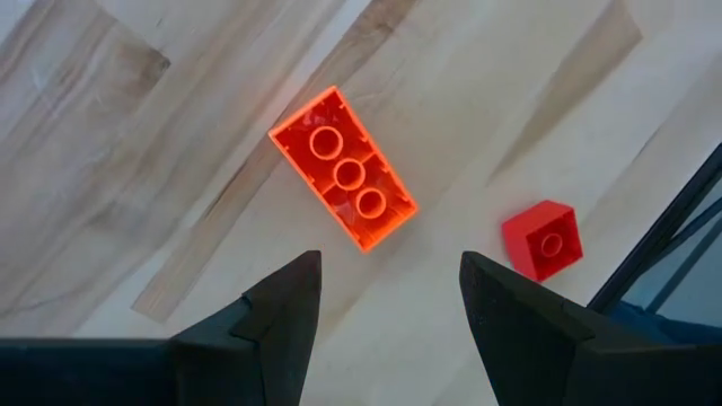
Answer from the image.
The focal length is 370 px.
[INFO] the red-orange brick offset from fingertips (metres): 0.018 to the left, 0.018 up, 0.053 forward
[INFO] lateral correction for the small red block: right
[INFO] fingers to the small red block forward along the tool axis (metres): 0.075
